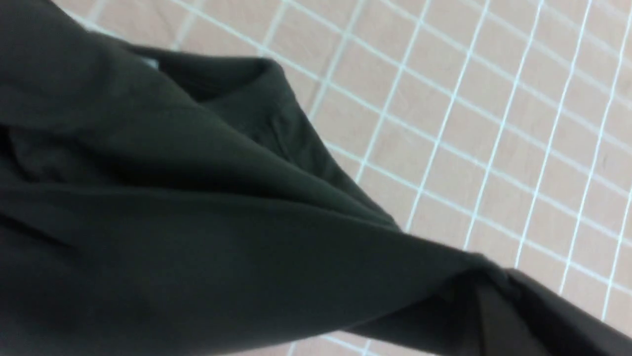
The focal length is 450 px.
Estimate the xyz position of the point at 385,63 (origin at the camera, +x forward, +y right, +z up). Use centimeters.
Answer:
(33.1, 4.5, 9.1)

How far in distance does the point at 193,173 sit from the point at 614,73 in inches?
14.86

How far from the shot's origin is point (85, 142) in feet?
0.85

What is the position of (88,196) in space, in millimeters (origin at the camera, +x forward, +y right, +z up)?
(254, -133, -6)

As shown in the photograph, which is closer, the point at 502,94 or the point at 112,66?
the point at 112,66

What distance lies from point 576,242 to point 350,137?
0.21 meters

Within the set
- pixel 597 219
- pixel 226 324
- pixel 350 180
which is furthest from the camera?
pixel 597 219

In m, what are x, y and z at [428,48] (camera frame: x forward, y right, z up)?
(0.344, 0.079, 0.105)

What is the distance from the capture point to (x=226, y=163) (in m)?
0.27

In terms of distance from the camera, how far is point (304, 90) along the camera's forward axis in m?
0.31

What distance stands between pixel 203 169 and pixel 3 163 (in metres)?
0.11

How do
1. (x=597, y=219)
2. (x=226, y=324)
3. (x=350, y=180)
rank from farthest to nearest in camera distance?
(x=597, y=219), (x=350, y=180), (x=226, y=324)

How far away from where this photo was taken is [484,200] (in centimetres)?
34.5

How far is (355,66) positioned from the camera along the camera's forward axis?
0.32 m

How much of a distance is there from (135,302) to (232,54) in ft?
0.54

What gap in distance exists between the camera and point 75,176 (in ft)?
0.85

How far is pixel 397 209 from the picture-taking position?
321 mm

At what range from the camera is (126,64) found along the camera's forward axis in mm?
261

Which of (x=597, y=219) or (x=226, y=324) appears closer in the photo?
(x=226, y=324)

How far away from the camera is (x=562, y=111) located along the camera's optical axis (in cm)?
37.9

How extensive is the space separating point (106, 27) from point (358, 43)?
0.544 ft

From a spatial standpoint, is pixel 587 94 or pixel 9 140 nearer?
pixel 9 140

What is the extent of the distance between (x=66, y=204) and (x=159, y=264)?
6.2 cm
